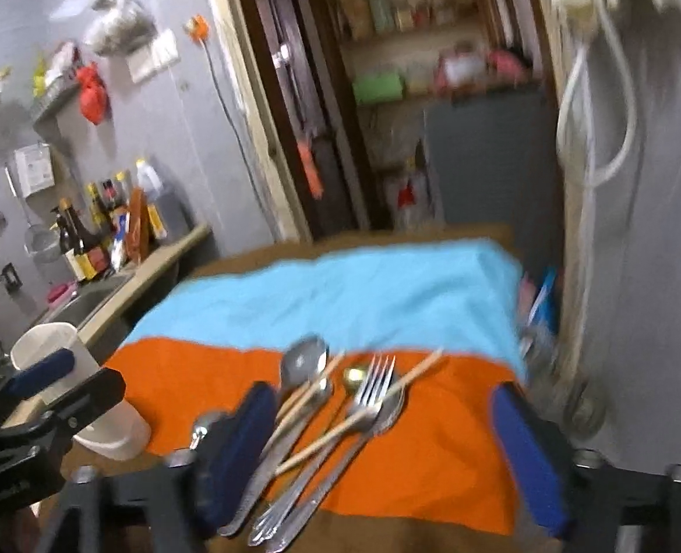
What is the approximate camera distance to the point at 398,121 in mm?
1859

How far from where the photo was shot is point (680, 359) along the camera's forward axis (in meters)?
0.42

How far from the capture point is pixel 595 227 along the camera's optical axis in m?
0.68

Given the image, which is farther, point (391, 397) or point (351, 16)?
point (351, 16)

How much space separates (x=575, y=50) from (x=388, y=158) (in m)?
1.50

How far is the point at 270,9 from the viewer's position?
1198mm

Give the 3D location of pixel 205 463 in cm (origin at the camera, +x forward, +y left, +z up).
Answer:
(7.3, 3.4, -4.4)

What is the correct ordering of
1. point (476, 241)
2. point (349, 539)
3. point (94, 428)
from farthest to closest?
1. point (476, 241)
2. point (94, 428)
3. point (349, 539)

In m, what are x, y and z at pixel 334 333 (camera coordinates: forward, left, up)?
(0.351, 0.007, -0.057)

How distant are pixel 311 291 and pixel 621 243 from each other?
75.5 centimetres

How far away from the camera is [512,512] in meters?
0.17

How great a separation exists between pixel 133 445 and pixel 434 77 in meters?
2.01

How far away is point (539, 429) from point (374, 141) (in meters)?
2.05

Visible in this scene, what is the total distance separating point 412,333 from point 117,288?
737mm

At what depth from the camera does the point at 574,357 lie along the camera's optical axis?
874 mm

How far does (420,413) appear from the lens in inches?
9.73

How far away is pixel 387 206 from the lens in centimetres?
214.5

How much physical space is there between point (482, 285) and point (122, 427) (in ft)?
1.26

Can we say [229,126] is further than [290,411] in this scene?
Yes

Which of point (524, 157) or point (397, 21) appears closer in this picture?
point (524, 157)

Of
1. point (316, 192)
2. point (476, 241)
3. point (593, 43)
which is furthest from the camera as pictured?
point (316, 192)

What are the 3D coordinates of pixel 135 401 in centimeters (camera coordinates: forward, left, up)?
(35.2, 24.5, -14.1)

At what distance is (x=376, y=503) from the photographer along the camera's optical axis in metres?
0.19
